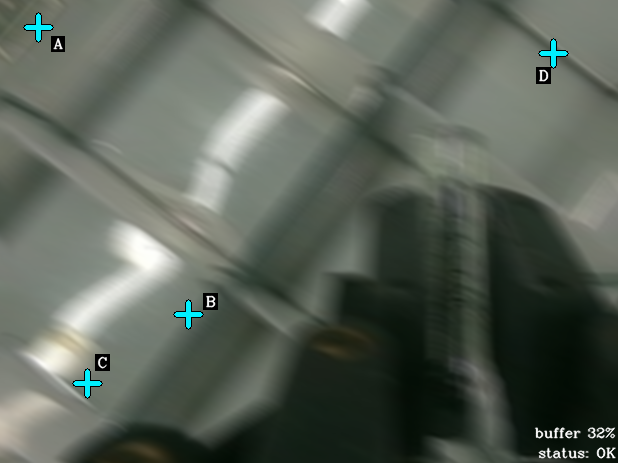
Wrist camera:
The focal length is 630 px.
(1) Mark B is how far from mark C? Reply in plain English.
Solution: Measured in 3D, the distance from mark C to mark B is 28 mm.
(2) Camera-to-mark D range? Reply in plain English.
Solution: The image puts mark D at a depth of 155 mm.
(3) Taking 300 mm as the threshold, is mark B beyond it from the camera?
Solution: No
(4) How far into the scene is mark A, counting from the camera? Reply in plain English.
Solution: Relative to the camera, mark A sits at a depth of 160 mm.
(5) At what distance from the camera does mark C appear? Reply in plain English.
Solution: The camera depth at mark C is 158 mm.
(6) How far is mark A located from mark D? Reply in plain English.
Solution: Measured point to point, mark A and mark D are 129 mm apart.
